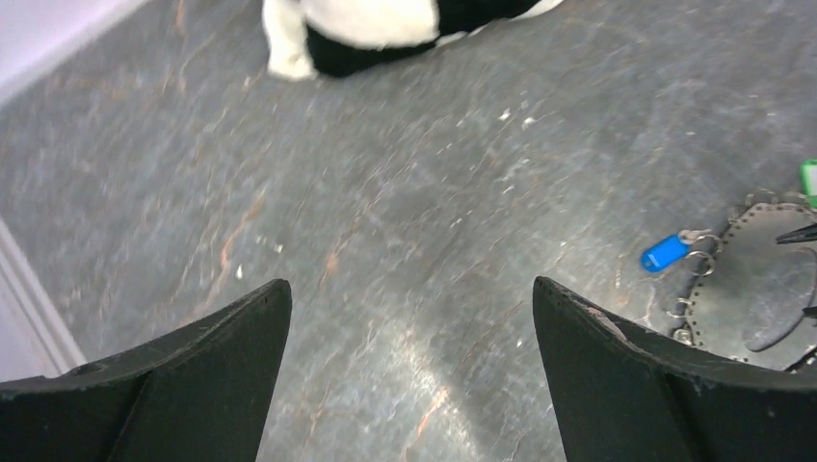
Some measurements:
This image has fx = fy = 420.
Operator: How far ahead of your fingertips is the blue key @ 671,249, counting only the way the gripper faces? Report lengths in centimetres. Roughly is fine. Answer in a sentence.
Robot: The fingertips would come level with the blue key @ 671,249 after a forward move of 16cm.
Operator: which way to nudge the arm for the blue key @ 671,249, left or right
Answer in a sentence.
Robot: To reach the blue key @ 671,249, the hand has to go right.
